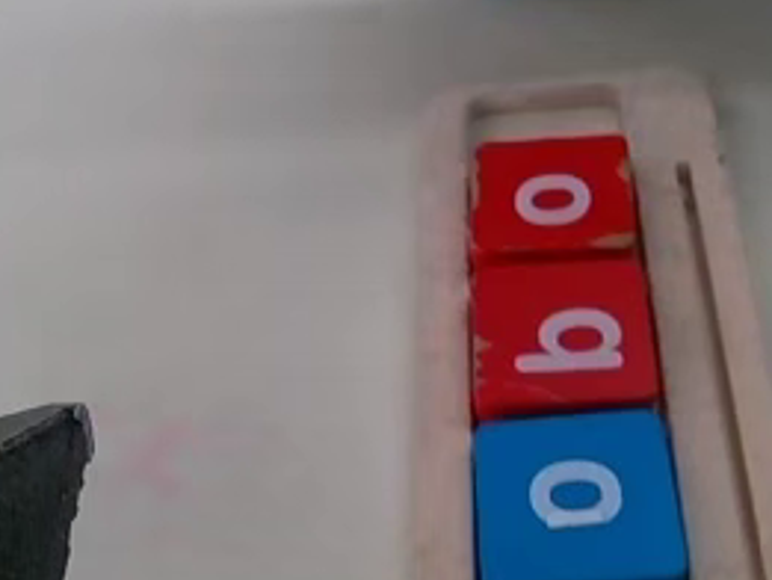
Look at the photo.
Which has less clearance from the photo's top edge, the small red letter block at pixel (548, 193) or the blue block at pixel (575, 489)?
The small red letter block
Reading the photo as a north-up map, which of the small red letter block at pixel (548, 193) or the blue block at pixel (575, 489) would you reach first when walking in from its northern edge?
The small red letter block
